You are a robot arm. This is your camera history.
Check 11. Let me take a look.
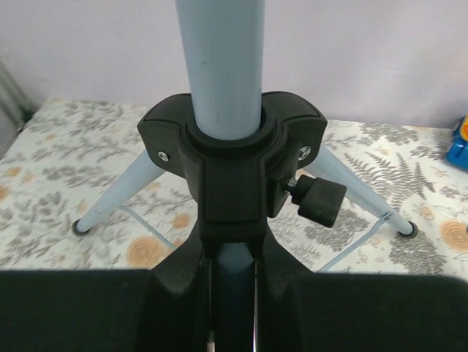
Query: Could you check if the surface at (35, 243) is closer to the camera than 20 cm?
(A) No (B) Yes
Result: A
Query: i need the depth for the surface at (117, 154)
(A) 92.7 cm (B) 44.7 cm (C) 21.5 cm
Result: B
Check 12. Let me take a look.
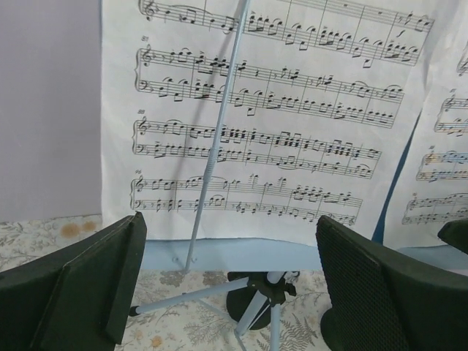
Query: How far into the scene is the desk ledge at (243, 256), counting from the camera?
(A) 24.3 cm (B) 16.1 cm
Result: A
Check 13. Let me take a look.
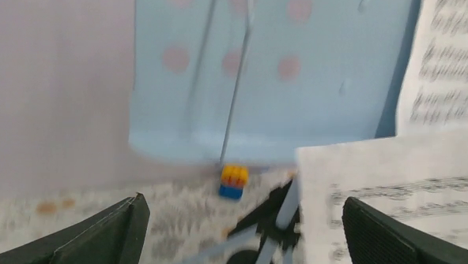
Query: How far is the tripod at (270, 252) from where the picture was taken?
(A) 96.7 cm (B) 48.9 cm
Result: B
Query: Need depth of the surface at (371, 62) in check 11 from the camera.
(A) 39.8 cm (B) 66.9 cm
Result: A
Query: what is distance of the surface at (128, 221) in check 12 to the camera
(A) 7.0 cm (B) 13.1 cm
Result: B
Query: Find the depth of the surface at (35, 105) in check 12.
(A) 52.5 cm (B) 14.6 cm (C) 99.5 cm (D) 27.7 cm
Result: A
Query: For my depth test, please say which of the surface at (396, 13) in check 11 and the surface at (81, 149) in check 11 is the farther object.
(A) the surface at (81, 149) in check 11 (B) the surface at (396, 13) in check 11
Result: A
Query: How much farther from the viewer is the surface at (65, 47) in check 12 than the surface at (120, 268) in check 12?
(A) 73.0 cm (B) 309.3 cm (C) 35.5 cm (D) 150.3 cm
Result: C
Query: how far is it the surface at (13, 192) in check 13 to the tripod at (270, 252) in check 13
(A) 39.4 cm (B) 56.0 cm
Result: B
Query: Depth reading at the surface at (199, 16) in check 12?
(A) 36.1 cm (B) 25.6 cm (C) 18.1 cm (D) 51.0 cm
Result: C
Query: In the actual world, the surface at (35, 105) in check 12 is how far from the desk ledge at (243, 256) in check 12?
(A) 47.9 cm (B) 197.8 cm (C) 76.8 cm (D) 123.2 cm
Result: A
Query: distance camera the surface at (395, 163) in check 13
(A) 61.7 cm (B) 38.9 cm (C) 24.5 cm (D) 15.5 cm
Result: C
